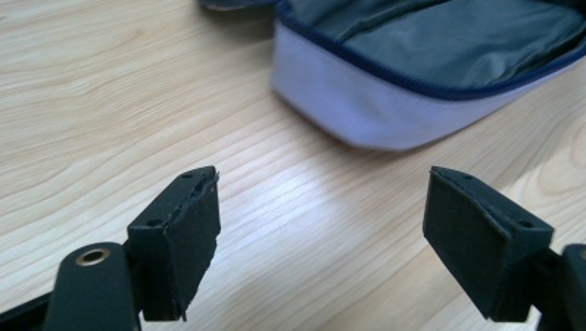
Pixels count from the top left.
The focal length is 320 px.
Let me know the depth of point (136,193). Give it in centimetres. 14.2 centimetres
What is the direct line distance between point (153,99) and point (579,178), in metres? 0.224 metres
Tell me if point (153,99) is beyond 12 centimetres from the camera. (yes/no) Yes
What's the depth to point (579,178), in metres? 0.157 metres
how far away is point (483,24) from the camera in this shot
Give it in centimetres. 22.0 centimetres
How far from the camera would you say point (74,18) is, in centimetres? 22.1 centimetres
